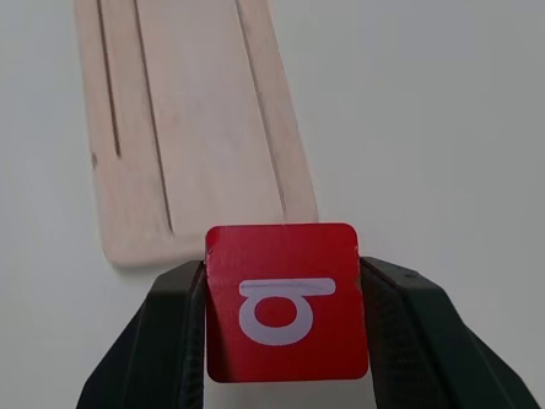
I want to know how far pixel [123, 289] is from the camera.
13.5 centimeters.
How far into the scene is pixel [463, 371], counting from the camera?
6.4 centimeters.
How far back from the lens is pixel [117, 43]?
16.0 centimeters.
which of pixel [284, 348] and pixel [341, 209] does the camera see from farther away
Pixel [341, 209].
